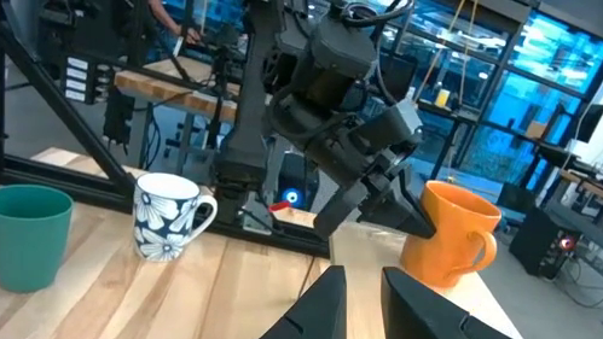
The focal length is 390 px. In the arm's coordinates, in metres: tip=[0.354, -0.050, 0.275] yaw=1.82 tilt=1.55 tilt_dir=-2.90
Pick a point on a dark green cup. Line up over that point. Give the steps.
Dark green cup: at (40, 224)
Going straight down, the gripper lands: below the picture
Error right in the picture: about -0.260 m
Error up in the picture: about 0.267 m
Picture right, in the arm's axes = (cos(yaw), sin(yaw)) = (cos(1.82), sin(1.82)) = (-0.247, 0.969)
Picture up, in the arm's axes = (-sin(yaw), cos(yaw)) = (-0.969, -0.247)
Move = error right * picture right + error up * picture up = -0.260 * (-0.247, 0.969) + 0.267 * (-0.969, -0.247) = (-0.195, -0.318) m
New position = tip + move = (0.354, -0.050) + (-0.195, -0.318) = (0.159, -0.368) m
Distance to move = sqrt((-0.195)^2 + (-0.318)^2) = 0.373 m
Lined up already (within 0.02 m)? 0.373 >= 0.02, so no
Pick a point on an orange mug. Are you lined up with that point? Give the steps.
Orange mug: at (440, 257)
Going straight down, the gripper lands: below the picture
Error right in the picture: about 0.148 m
Error up in the picture: about 0.293 m
Picture right, in the arm's axes = (cos(yaw), sin(yaw)) = (cos(1.82), sin(1.82)) = (-0.247, 0.969)
Picture up, in the arm's axes = (-sin(yaw), cos(yaw)) = (-0.969, -0.247)
Move = error right * picture right + error up * picture up = 0.148 * (-0.247, 0.969) + 0.293 * (-0.969, -0.247) = (-0.320, 0.071) m
New position = tip + move = (0.354, -0.050) + (-0.320, 0.071) = (0.034, 0.021) m
Distance to move = sqrt((-0.320)^2 + 0.071^2) = 0.328 m
Lined up (within 0.02 m)? 0.328 >= 0.02, so no
